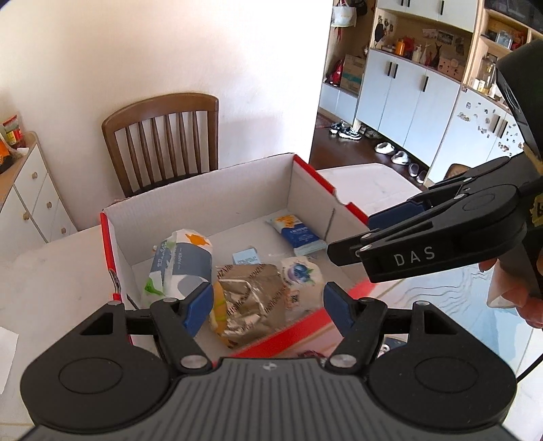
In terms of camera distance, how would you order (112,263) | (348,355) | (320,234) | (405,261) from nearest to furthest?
(348,355) < (405,261) < (112,263) < (320,234)

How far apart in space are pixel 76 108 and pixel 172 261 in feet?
2.767

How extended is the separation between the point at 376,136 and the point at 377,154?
25.9 centimetres

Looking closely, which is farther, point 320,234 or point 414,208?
point 320,234

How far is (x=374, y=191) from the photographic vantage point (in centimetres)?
50.3

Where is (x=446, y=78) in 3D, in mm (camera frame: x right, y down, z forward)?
(1382, -1146, 1353)

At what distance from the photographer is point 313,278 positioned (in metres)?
0.285

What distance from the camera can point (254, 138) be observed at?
1155mm

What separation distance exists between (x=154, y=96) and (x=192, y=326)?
957 mm

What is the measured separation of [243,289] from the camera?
0.227 meters

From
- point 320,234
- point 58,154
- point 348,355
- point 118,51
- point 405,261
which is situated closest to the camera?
point 348,355

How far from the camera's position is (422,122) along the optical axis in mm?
1737

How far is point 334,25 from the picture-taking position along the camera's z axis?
81.41 inches

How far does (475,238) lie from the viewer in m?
0.075

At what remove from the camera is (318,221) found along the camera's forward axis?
36.6cm

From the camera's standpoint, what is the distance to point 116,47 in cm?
58.7

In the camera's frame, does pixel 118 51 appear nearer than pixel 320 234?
No

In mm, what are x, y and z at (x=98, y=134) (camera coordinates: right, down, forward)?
(-649, -347, 766)

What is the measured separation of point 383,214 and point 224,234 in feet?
0.814

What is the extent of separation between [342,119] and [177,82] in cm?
223.7

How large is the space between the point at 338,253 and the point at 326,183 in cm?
17.9

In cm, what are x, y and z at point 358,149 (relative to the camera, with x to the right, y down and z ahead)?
(87.8, -74.6, 231.2)

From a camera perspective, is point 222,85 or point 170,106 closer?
point 170,106
